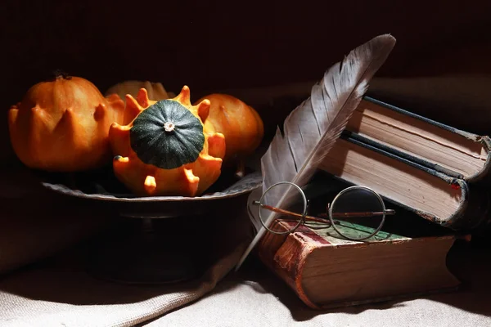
- Find the depth of the feather shaft. (Unit: cm)
- Somewhere near 78.3 cm.
- the round eyeglass lens located at x=358, y=212 further than 40 cm from cam
- Yes
- is the old hardcover book located at x=358, y=266 closer than 37 cm to the camera
- No
